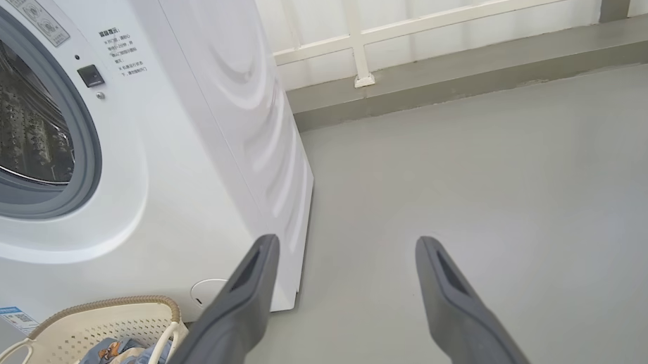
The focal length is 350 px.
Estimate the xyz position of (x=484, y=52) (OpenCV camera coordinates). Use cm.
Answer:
(54.1, -43.6, 114.6)

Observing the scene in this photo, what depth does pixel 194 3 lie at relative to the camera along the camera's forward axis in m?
0.425

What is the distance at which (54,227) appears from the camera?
51.7 cm

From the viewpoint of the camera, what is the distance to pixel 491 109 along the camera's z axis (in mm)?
962

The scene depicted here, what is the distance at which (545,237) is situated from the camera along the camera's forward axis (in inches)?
22.60

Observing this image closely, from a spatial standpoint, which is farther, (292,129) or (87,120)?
(292,129)

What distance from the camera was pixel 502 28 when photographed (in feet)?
3.782

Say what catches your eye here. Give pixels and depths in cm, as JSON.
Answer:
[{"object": "white railing", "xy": [451, 14], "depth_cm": 105.7}]

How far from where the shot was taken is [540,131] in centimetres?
82.2

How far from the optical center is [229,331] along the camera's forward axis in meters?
0.072

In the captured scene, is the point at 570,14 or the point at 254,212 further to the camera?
the point at 570,14

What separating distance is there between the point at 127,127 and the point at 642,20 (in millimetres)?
1444

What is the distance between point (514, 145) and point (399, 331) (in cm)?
54.3

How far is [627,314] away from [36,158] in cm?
93.0

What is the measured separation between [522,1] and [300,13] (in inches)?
26.39

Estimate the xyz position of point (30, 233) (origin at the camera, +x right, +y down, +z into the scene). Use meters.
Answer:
(-0.445, 0.078, 0.526)

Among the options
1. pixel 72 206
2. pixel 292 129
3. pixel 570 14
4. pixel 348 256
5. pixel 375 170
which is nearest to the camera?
pixel 72 206

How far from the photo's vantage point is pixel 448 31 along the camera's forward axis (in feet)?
3.854
